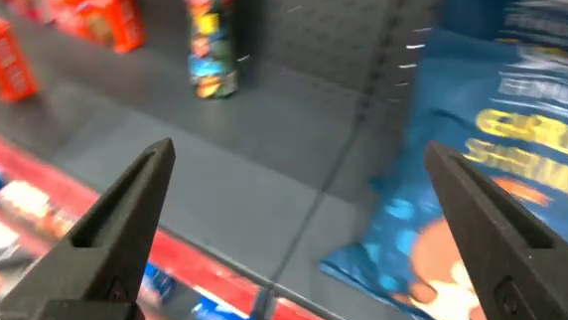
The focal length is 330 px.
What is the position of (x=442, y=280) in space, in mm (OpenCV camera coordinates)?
(122, 93, 253)

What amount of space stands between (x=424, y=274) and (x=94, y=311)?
0.253 meters

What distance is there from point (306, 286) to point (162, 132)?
265 millimetres

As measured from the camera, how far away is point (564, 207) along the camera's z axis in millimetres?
247

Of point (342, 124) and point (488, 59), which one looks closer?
point (488, 59)

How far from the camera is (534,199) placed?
0.824ft

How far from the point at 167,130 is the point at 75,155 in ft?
0.360

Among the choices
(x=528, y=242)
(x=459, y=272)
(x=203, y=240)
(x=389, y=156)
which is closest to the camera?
(x=528, y=242)

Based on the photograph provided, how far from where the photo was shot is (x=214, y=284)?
323 millimetres

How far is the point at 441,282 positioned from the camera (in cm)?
25.4

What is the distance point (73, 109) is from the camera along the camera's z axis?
442mm

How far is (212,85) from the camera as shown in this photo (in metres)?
0.462

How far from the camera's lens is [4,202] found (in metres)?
0.408

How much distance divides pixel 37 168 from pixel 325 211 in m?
0.343

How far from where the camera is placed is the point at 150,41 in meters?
0.558

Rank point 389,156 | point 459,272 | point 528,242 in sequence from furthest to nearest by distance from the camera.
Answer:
point 389,156
point 459,272
point 528,242

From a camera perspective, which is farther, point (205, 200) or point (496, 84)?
point (205, 200)

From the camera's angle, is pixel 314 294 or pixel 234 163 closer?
pixel 314 294

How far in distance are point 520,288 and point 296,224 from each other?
0.283 meters

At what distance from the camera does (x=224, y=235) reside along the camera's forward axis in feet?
1.100

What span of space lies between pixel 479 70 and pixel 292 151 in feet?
0.739

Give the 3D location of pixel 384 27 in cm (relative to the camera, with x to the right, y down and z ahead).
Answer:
(12.0, -15.7, 39.0)

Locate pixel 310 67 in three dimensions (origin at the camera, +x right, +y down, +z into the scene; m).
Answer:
(0.038, -0.132, 0.469)
